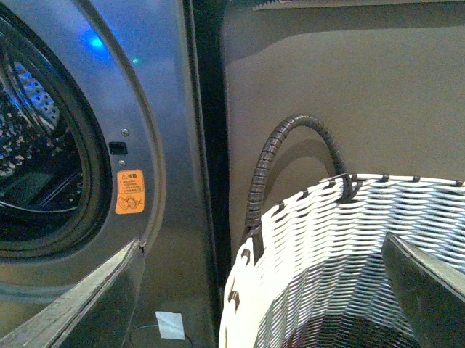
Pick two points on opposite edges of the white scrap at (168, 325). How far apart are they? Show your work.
True size ≈ 4.1 cm
Edge pixels: (158, 325), (183, 325)
Size in the image = 183 − 158 = 25 px
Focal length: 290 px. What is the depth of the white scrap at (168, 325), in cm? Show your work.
Depth = focal length × true size / size in the image = 290 × 4.1 / 25 = 47.6 cm
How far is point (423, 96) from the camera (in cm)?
27.4
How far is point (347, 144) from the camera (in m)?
0.304
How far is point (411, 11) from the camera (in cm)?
24.2
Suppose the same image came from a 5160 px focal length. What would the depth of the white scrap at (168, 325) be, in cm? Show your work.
Depth = focal length × true size / size in the image = 5160 × 4.1 / 25 = 846.2 cm
